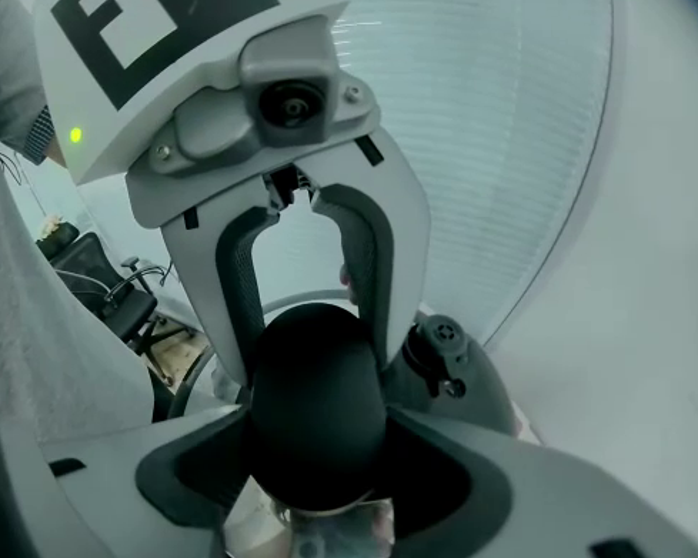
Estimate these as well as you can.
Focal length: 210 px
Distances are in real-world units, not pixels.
The vector from pixel (290, 132) to pixel (376, 203) has a length of 50 mm.
For pixel (488, 310) versus pixel (257, 251), the deeper object is pixel (257, 251).
From the camera's viewpoint, the closer of pixel (134, 229) and pixel (383, 112) is pixel (383, 112).
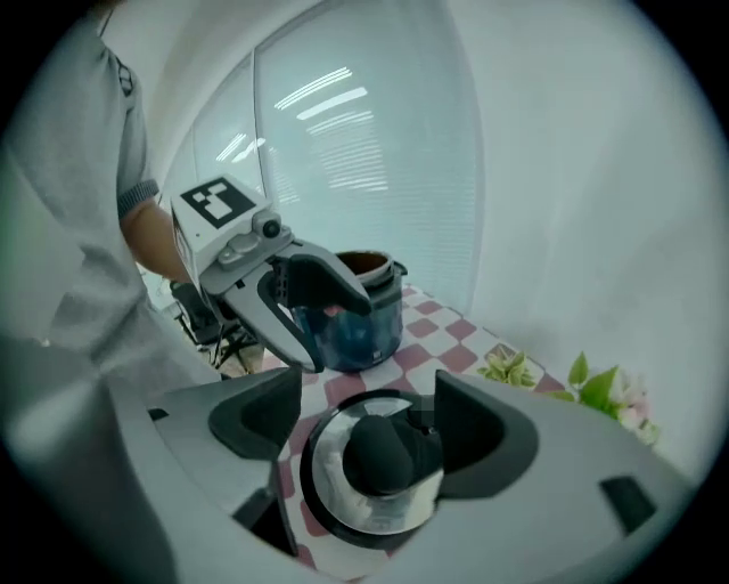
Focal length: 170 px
The vector from pixel (325, 411) to pixel (272, 196) has a length of 1038 mm.
For pixel (242, 179) versus pixel (407, 195), the deeper object is pixel (242, 179).
From the camera's viewpoint, the closer of pixel (231, 347) and pixel (272, 196) is pixel (272, 196).
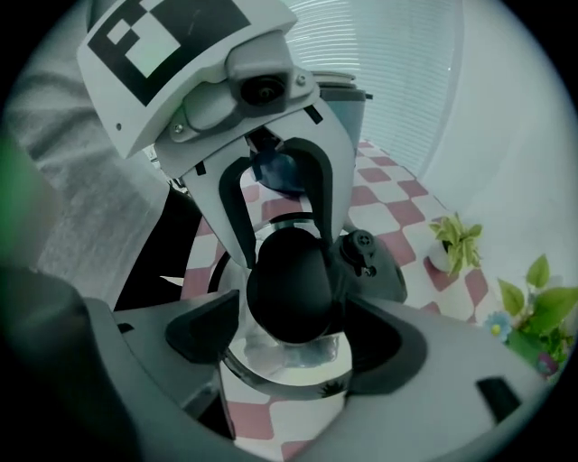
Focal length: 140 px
The vector from pixel (274, 209) to pixel (268, 191) has a length of 61 mm.
For pixel (330, 180) versus pixel (268, 191), the deeper object is pixel (268, 191).
From the camera's viewpoint, the closer of pixel (379, 226) and pixel (414, 262) is pixel (414, 262).
